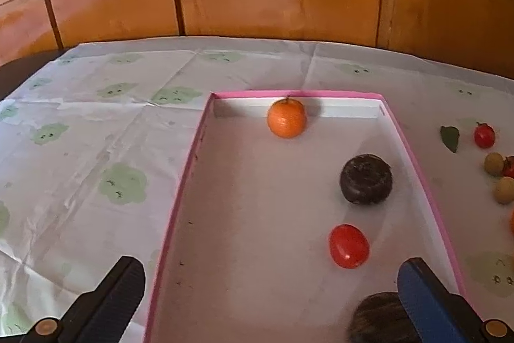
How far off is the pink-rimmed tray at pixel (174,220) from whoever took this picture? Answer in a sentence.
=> The distance between the lens and the pink-rimmed tray at pixel (174,220) is 21.7cm.
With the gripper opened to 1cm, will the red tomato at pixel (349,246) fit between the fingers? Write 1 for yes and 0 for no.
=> 0
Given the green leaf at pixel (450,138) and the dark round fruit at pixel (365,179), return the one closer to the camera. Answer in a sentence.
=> Measured from the camera, the closer of the green leaf at pixel (450,138) and the dark round fruit at pixel (365,179) is the dark round fruit.
